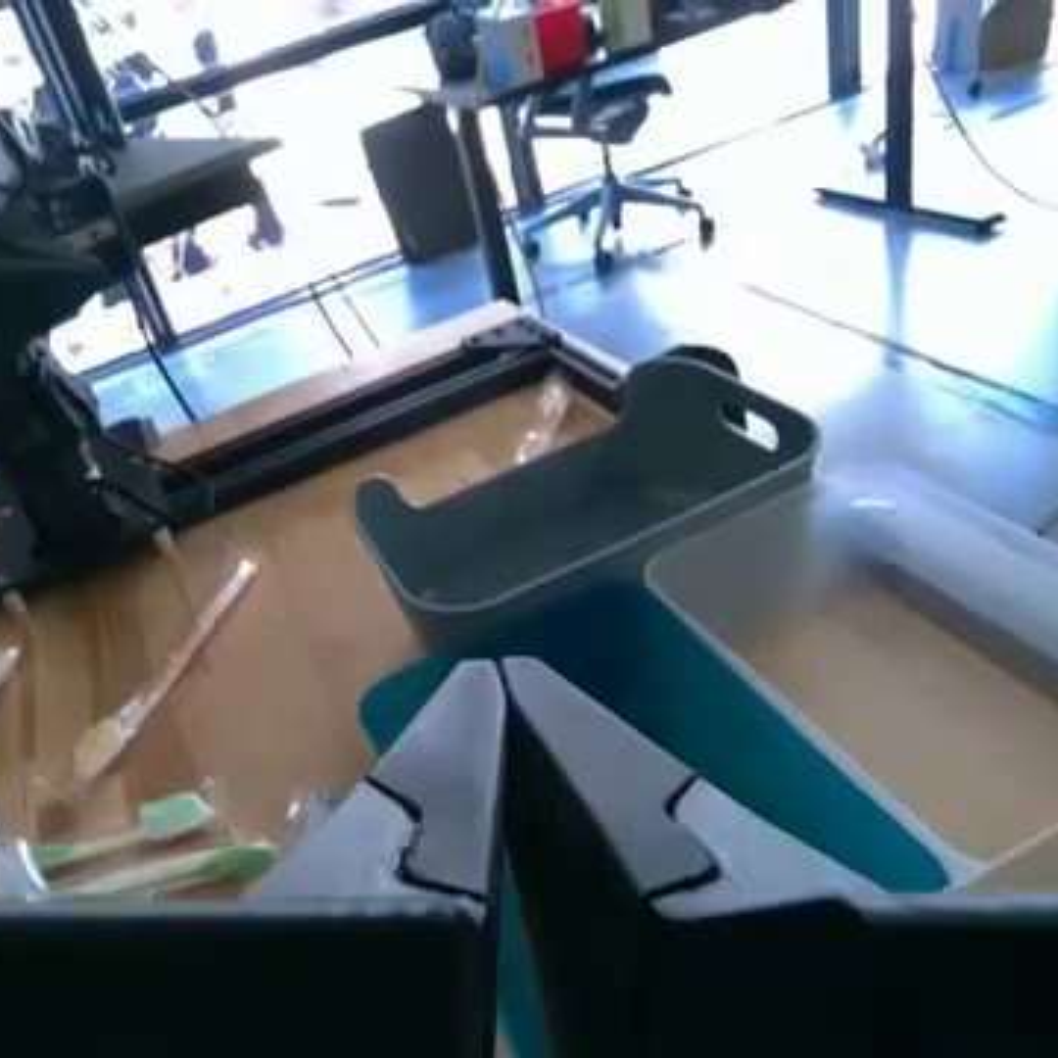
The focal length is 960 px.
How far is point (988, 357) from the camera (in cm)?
224.9
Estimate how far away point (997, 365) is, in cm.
220.0
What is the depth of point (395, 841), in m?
0.064
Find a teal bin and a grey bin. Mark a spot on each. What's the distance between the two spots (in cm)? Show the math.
Teal bin: at (609, 636), depth ≈ 40.4 cm
Grey bin: at (556, 527), depth ≈ 53.6 cm
Offset across the image ≈ 4.6 cm
Depth offset = 53.6 − 40.4 = 13.2 cm
Distance = √(offset across the image² + depth offset²) = √(4.6² + 13.2²) = 14.0 cm
